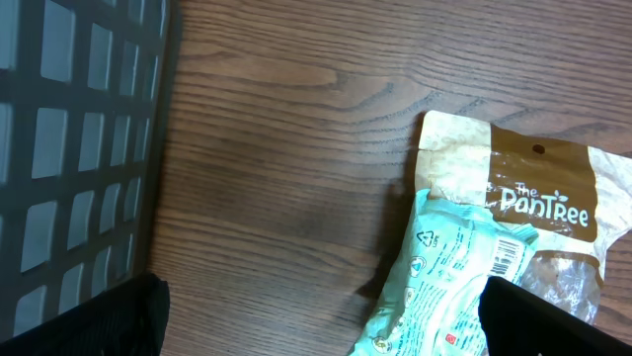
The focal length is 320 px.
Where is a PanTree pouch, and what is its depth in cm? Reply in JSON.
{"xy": [549, 183], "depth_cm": 19.5}
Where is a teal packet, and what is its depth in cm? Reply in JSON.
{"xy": [459, 248], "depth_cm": 18.0}
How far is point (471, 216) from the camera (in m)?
0.188
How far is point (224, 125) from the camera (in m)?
0.234
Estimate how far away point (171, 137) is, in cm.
23.8
